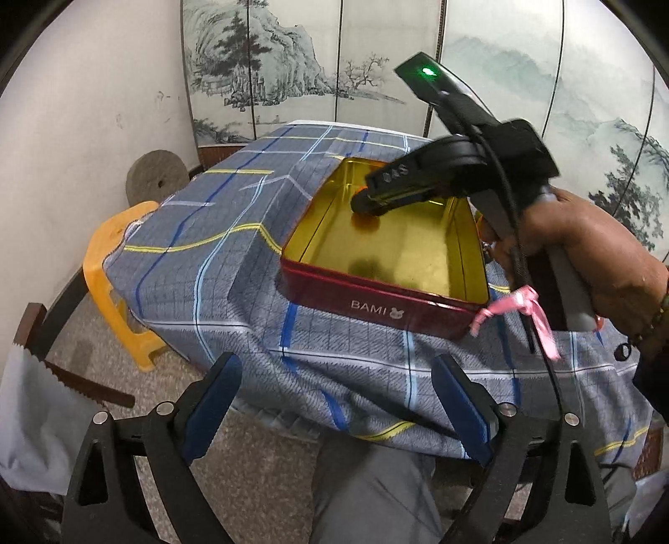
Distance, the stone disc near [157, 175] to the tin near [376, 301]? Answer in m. Around 1.597 metres
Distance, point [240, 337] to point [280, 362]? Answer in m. Around 0.036 metres
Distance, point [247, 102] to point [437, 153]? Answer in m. Around 1.486 metres
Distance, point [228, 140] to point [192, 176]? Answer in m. Around 0.396 metres
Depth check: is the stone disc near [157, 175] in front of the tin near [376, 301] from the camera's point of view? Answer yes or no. No
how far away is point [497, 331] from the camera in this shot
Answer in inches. Around 8.3 inches
